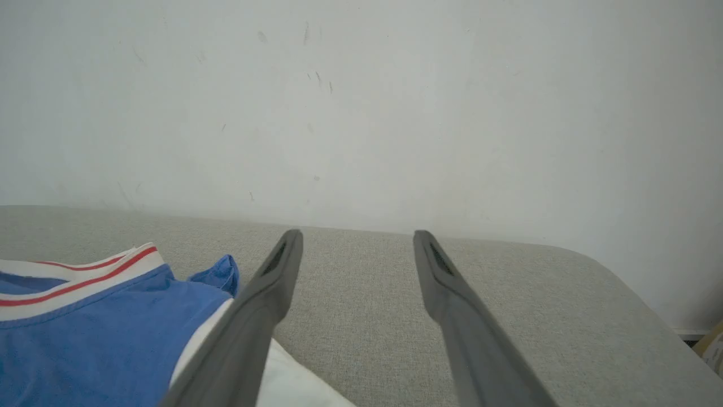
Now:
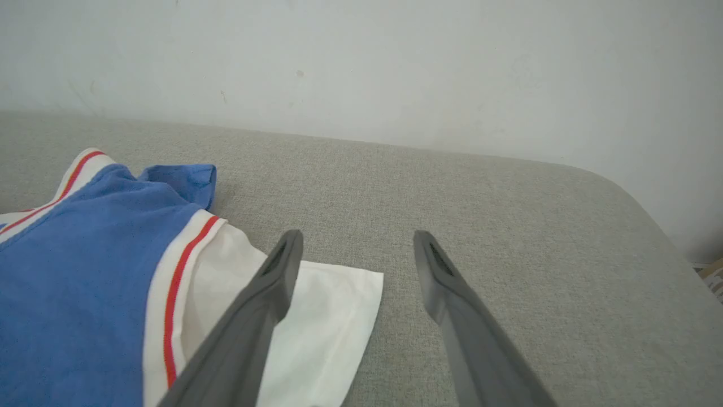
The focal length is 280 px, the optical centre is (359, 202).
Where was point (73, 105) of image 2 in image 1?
[116, 202]
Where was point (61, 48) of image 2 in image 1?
[118, 157]
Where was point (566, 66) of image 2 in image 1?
[531, 166]
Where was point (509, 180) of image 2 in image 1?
[498, 261]
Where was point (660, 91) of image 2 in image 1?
[614, 180]
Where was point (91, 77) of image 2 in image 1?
[139, 180]
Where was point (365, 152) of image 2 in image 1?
[373, 241]
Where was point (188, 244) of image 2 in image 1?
hidden
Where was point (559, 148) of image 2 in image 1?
[540, 230]
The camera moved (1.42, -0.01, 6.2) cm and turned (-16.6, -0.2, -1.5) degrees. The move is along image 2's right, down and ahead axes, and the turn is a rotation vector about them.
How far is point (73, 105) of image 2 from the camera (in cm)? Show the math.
Match in image 1: (116, 202)
Lens distortion: too large to triangulate
Estimated depth: about 47.4 cm
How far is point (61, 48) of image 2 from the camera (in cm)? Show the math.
Match in image 1: (118, 157)
Lens distortion: too large to triangulate
Estimated depth: about 40.1 cm
